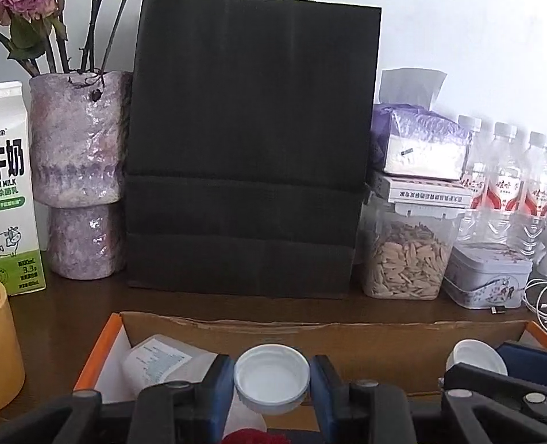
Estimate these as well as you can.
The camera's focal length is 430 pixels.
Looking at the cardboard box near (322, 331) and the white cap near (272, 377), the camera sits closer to the white cap.
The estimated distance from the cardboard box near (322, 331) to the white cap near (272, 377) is 168 mm.
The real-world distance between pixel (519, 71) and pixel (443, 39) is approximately 131 mm.
